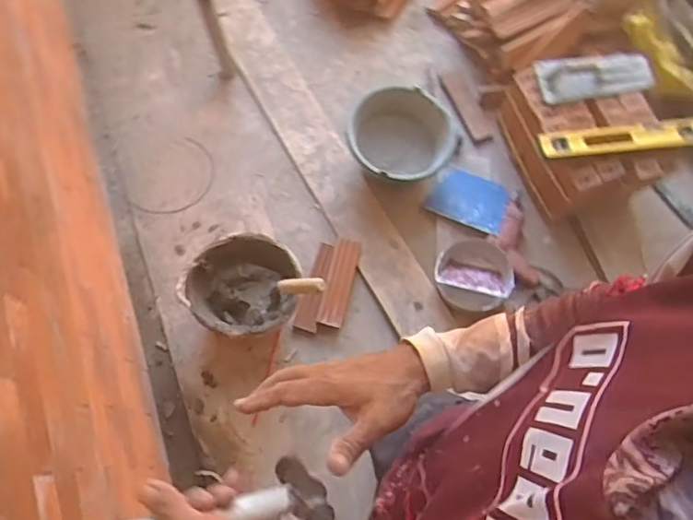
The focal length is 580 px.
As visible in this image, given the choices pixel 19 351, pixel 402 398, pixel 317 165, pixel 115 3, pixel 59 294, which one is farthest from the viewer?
pixel 115 3

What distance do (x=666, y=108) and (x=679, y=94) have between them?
0.147ft

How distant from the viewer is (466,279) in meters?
1.461

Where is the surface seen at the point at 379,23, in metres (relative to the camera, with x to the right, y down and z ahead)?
(0.100, -0.724, 1.787)

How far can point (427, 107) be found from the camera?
4.955 feet

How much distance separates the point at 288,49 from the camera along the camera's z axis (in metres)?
1.742

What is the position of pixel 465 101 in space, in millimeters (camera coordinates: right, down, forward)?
(343, -455, 1677)

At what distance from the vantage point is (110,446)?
1003mm

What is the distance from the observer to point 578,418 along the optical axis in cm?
29.2

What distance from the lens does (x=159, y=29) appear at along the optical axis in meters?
1.726

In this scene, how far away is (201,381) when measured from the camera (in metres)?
1.407

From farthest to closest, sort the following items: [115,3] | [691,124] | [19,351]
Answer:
1. [115,3]
2. [691,124]
3. [19,351]

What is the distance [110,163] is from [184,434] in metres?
0.774

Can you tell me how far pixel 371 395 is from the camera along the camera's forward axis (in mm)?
487

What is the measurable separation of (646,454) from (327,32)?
5.796ft

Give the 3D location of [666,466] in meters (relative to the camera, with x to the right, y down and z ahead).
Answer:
(0.099, 0.064, 0.181)

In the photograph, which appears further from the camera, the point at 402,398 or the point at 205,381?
the point at 205,381

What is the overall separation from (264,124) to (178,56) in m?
0.355

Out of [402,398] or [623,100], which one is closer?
[402,398]

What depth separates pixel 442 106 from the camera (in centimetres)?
152.5

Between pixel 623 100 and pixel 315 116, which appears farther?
pixel 315 116

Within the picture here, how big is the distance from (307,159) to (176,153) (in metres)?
0.362

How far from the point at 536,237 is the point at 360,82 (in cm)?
68.2
